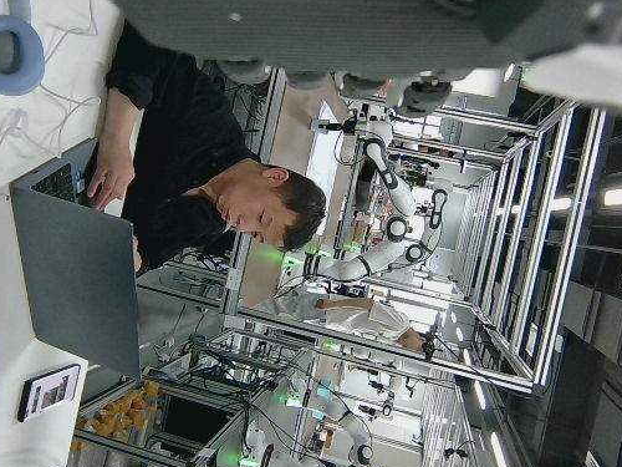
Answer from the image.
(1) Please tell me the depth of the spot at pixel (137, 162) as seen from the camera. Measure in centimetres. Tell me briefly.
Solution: From the viewpoint of this photo, the spot at pixel (137, 162) is 116.6 cm away.
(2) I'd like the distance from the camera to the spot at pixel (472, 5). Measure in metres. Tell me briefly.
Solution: The spot at pixel (472, 5) has a depth from the camera of 0.085 m.
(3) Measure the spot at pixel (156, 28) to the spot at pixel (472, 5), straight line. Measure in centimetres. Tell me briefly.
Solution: The distance from the spot at pixel (156, 28) to the spot at pixel (472, 5) is 5.3 cm.
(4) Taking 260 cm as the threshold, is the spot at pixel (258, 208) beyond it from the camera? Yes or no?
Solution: no
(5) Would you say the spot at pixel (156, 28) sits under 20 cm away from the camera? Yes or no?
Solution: yes
